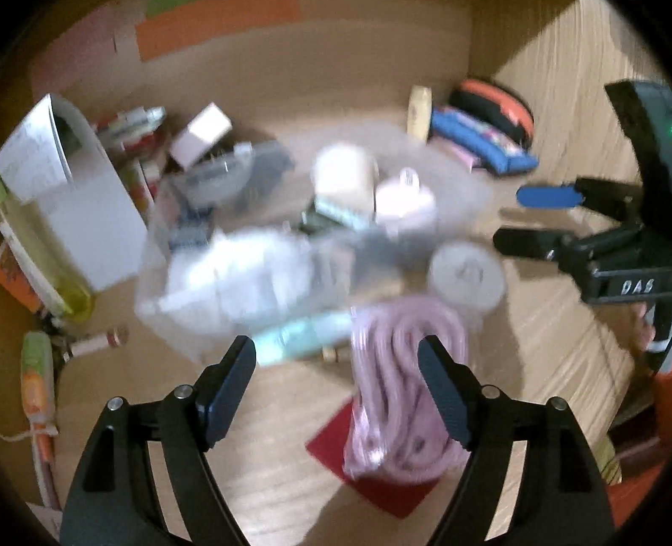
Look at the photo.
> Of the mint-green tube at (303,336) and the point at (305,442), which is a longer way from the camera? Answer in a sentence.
The mint-green tube at (303,336) is the farther one.
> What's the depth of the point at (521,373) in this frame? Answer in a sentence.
That's 15.0 centimeters.
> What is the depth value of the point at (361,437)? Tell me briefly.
Somewhere near 11.7 centimeters.
